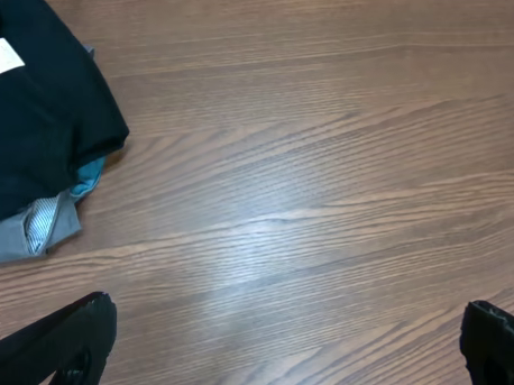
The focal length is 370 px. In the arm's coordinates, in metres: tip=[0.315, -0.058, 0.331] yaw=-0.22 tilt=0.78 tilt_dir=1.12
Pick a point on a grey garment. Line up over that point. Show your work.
Grey garment: pixel (18, 238)
Spot straight below the gripper: (222, 299)
Offset right in the image ≈ -0.182 m
Offset up in the image ≈ 0.049 m
Image right, in the arm's axes = (cos(yaw), sin(yaw)) = (cos(-0.22), sin(-0.22)) = (0.976, -0.218)
Image up, in the arm's axes = (-sin(yaw), cos(yaw)) = (0.218, 0.976)
Move = offset right × image right + offset up × image up = -0.182 × (0.976, -0.218) + 0.049 × (0.218, 0.976) = (-0.167, 0.087) m
Goal = tip + move = (0.315, -0.058) + (-0.167, 0.087) = (0.148, 0.029) m
Distance to move = √((-0.167)² + 0.087²) = 0.188 m
Already lined up (within 0.02 m)? 0.188 ≥ 0.02, so no
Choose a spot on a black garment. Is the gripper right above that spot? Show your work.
Black garment: pixel (24, 125)
Spot straight below the gripper: (222, 299)
Offset right in the image ≈ -0.176 m
Offset up in the image ≈ 0.137 m
Image right, in the arm's axes = (cos(yaw), sin(yaw)) = (cos(-0.22), sin(-0.22)) = (0.976, -0.218)
Image up, in the arm's axes = (-sin(yaw), cos(yaw)) = (0.218, 0.976)
Move = offset right × image right + offset up × image up = -0.176 × (0.976, -0.218) + 0.137 × (0.218, 0.976) = (-0.142, 0.172) m
Goal = tip + move = (0.315, -0.058) + (-0.142, 0.172) = (0.173, 0.114) m
Distance to move = √((-0.142)² + 0.172²) = 0.223 m
Lined up (within 0.02 m)? 0.223 ≥ 0.02, so no
